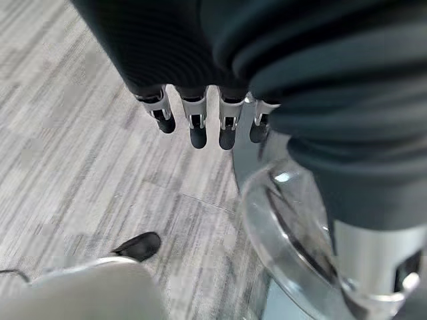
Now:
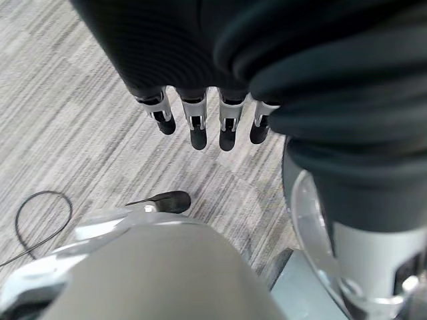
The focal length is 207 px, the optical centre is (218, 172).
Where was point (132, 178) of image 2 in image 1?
[93, 232]
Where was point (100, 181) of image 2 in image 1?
[57, 244]
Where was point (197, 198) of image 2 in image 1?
[168, 235]
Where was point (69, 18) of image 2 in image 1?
[0, 87]
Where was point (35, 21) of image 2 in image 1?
out of view
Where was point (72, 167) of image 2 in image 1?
[23, 236]
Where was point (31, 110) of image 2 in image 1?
out of view
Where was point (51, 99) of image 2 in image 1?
out of view
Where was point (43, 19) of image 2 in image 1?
out of view
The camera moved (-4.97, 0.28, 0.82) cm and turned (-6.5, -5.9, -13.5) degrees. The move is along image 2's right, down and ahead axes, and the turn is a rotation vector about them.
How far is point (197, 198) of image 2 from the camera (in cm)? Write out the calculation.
Same point in image 1: (168, 235)
Lens distortion: small
Corrected for the turn = (168, 235) rotated by (6.5, 5.9, 13.5) degrees = (181, 199)
Parallax in x = 181 - 197 = -16 px
Pixels from centre = 181 - 218 = -37 px
Depth = (focal length · move right - pixels from centre · move ahead) / parallax = (207 · (-4.97) - (-37) · 0.82) / (-16) = (-1028.79 - (-30.34)) / (-16) = -998.45 / (-16) = 62.4 cm
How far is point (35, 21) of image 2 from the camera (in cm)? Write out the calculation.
Same point in image 1: out of view, so can't triangulate
Depth ≈ 54.2 cm
